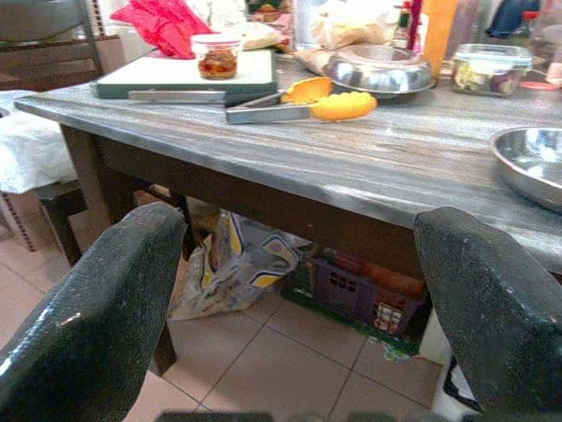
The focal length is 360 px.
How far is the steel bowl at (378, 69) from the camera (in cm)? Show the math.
Actual size ≈ 15.7 cm
Opposite edges: (329, 60), (432, 79)
Size in the image = sqrt((432 - 329)^2 + (79 - 60)^2) = 105 px
Distance from the camera = focal length * actual size / size in the image = 360 * 15.7 / 105 = 53.8 cm
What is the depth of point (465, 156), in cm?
37.1
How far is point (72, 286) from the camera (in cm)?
6.1
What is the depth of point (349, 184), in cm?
31.6
